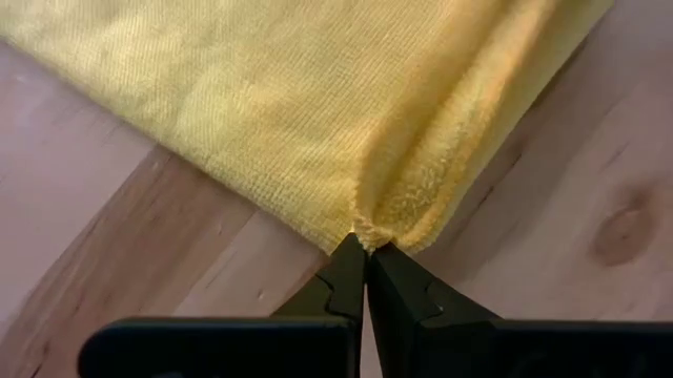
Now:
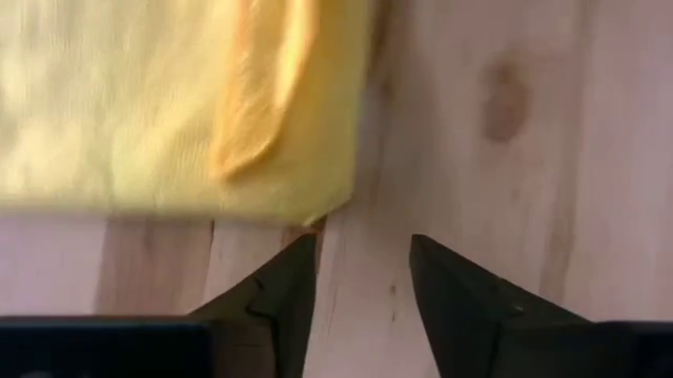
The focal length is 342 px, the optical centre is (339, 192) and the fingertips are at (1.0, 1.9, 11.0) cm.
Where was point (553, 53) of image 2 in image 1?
out of view
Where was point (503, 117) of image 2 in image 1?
[615, 240]
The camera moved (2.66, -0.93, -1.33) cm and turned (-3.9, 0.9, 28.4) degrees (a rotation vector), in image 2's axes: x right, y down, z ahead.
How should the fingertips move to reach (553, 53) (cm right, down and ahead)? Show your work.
Same point in image 1: out of view, so can't triangulate
Depth ~ 13.5 cm
Right of the camera ~ 8.6 cm
Down from the camera ~ -5.6 cm
From the fingertips = (right, down, depth) - fingertips = (8.6, -5.6, 13.5) - (1.0, 1.9, 11.0) = (7.6, -7.5, 2.5) cm
Is that point where the fingertips would close? no
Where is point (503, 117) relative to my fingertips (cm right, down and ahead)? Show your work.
Same point in image 1: (615, 240)
Lens distortion: small
Corrected for the turn = (615, 240) rotated by (3.9, -0.9, -28.4) degrees = (592, 82)
Shift in x = 592 - 503 = 89 px
Pixels from centre = 592 - 339 = 253 px
Depth = (focal length * move right - pixels from centre * move ahead) / shift = (342 * 2.66 - 253 * (-1.33)) / 89 = (909.72 - (-336.49)) / 89 = 1246.21 / 89 = 14.0 cm
Right of the camera = (x - centre x) * depth / focal length = (503 - 339) * 14.0 / 342 = 6.7 cm
Down from the camera = (y - centre y) * depth / focal length = (117 - 192) * 14.0 / 342 = -3.1 cm
From the fingertips = (right, down, depth) - fingertips = (6.7, -3.1, 14.0) - (1.0, 1.9, 11.0) = (5.7, -5.0, 3.0) cm
Is that point where the fingertips would close? no
